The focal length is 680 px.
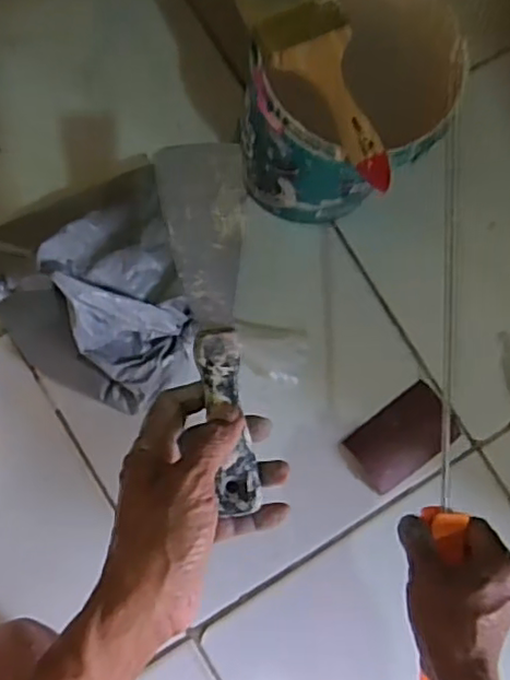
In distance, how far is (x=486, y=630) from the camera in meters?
0.427

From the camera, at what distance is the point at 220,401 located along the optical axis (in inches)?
14.31

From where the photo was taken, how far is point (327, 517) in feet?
2.075

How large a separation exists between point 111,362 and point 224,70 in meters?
0.340

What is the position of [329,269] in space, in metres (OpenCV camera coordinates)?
(0.070, -0.066, 0.687)

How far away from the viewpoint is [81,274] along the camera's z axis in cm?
52.6

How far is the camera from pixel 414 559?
0.460m

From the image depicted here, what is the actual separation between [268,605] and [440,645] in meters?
0.223

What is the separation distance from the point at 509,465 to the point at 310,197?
32.8 centimetres

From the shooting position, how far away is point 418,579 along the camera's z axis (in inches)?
17.73

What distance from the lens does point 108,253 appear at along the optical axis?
0.549m

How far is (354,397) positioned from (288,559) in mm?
165

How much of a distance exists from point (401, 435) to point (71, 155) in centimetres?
41.9

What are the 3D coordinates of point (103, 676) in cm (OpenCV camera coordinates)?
(-6.7, 14.8, 28.0)

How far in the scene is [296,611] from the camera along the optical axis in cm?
62.0

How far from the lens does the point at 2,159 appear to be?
653mm

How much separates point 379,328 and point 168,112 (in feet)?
0.995

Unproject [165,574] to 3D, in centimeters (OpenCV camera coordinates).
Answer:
(-4.1, 10.6, 29.4)
